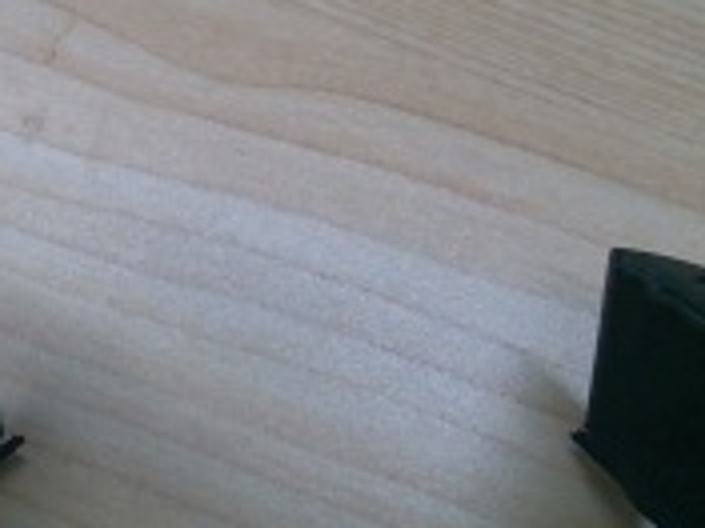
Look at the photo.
- Judging by depth only, is the surface at <526, 442> nearer to the viewer than the surface at <510, 10>? (yes/no)
- yes
- How much distance separates the camera from the surface at <90, 26>? A rough figure will do.
- ~13 cm
- i need the depth for the surface at <246, 198>
A rough figure will do.
- ~12 cm
